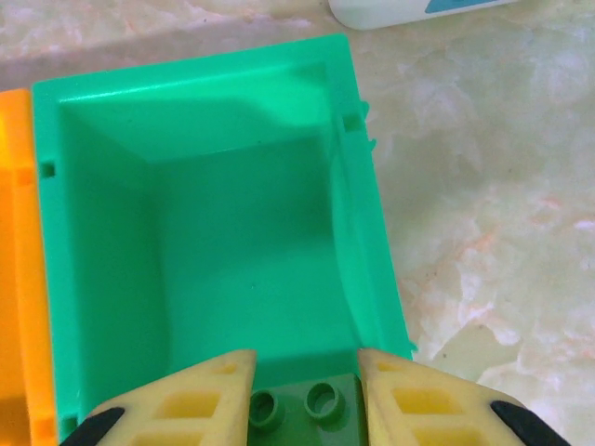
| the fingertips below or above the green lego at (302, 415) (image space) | above |
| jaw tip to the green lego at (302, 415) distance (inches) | 0.6 |
